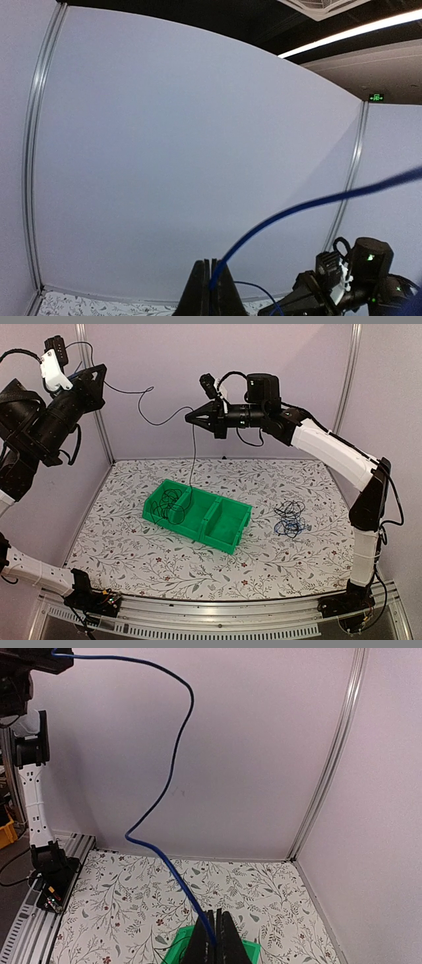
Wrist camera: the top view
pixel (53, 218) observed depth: 568 millimeters
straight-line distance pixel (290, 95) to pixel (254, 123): 170 millimeters
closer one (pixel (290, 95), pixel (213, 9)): pixel (290, 95)
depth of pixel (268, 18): 3108 millimeters
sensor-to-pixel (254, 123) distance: 699 millimeters
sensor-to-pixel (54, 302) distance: 516 millimeters
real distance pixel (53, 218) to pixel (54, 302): 303 millimeters
